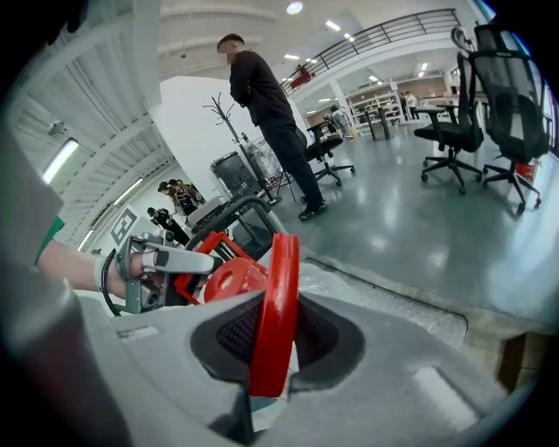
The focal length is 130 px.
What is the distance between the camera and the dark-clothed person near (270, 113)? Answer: 75.1 cm
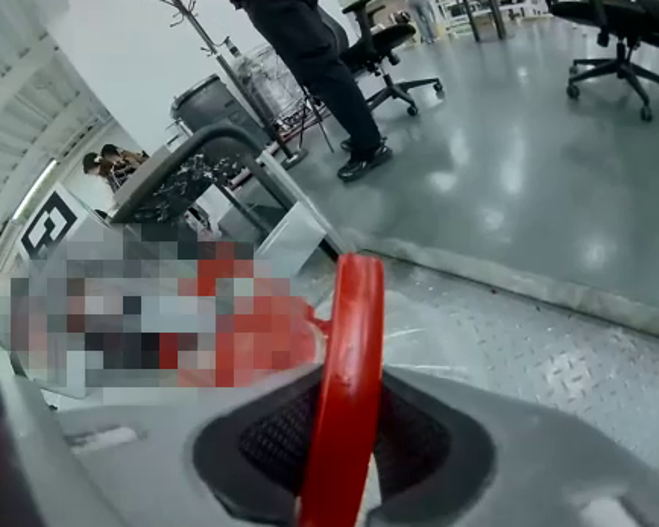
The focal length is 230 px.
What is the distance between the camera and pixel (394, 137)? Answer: 113.7 cm
